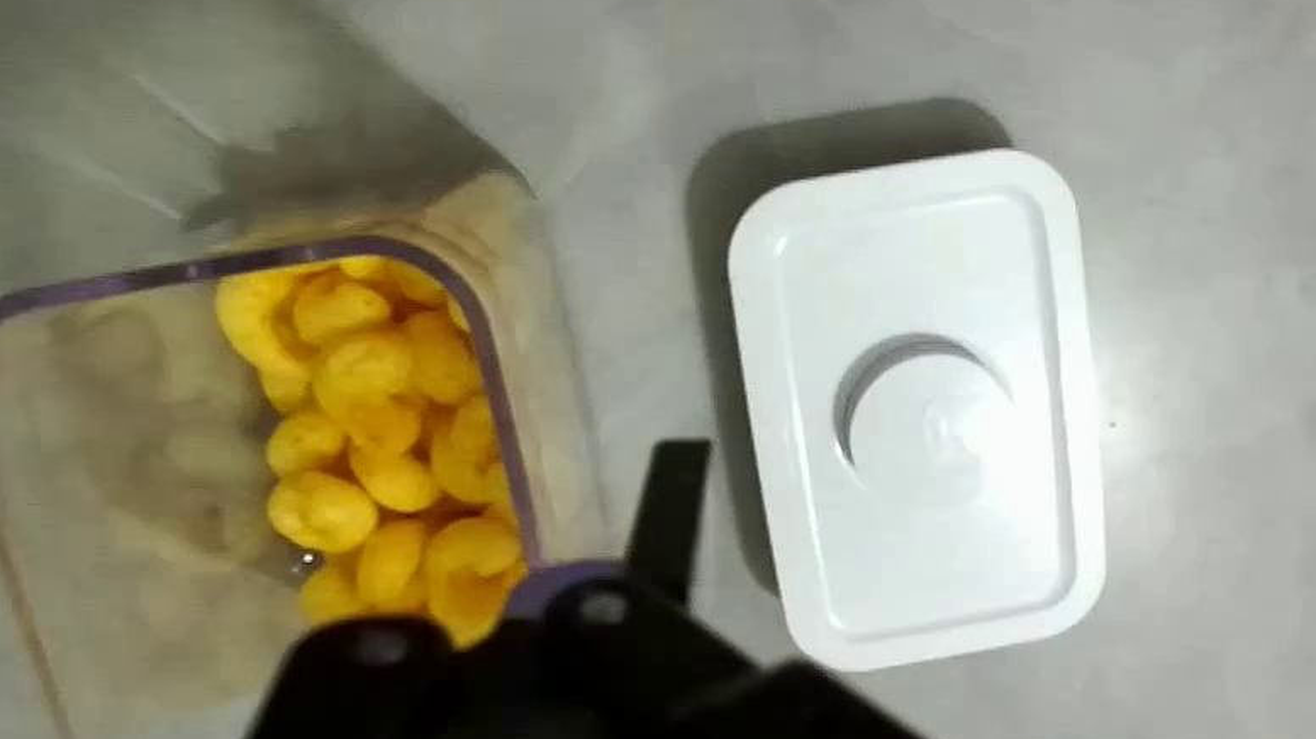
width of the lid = 11 centimetres.
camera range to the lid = 43 centimetres.
